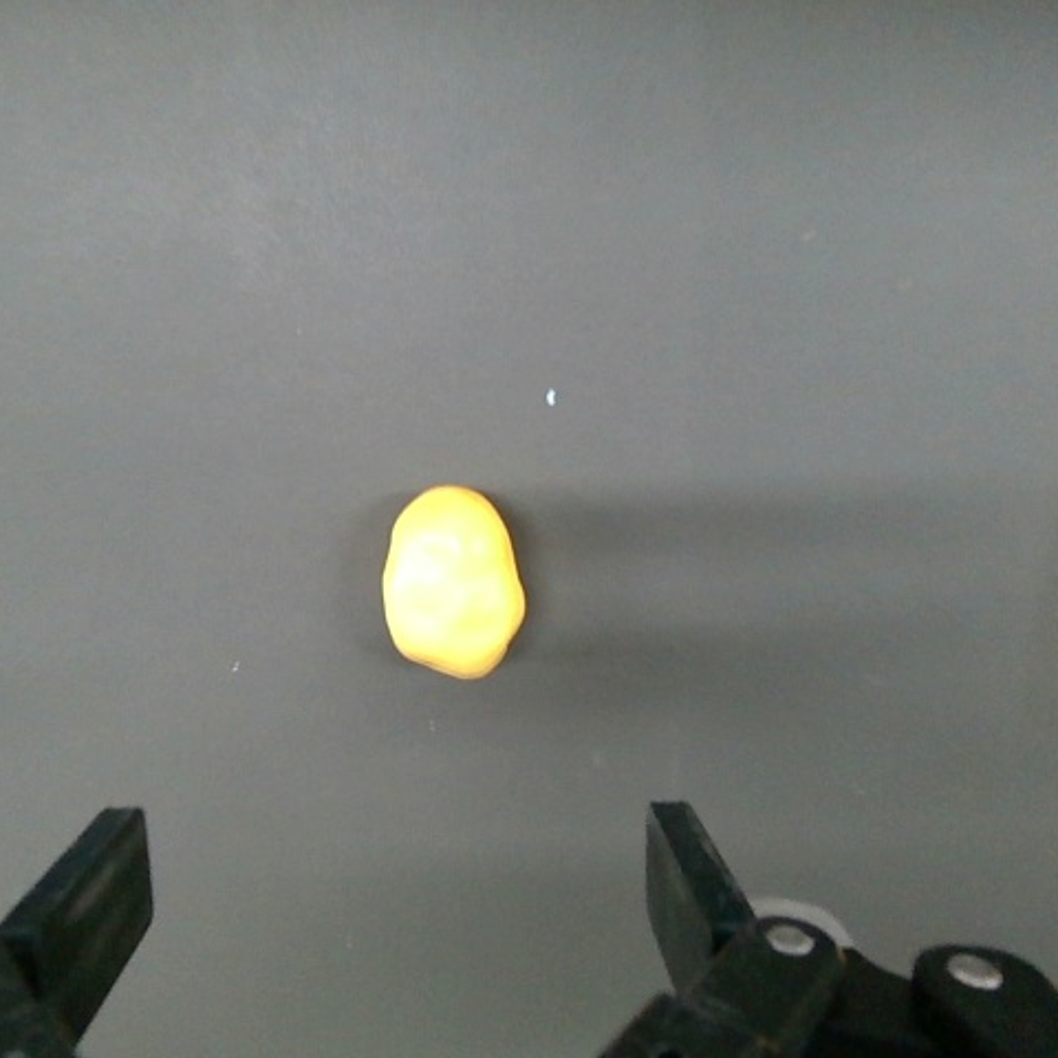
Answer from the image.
the potato how wide
In meters, please. Roughly is fine. Leave out the unit. 0.07
In this picture, how far from the camera is the potato? In meters, please. Roughly is fine. Leave out the unit. 0.40
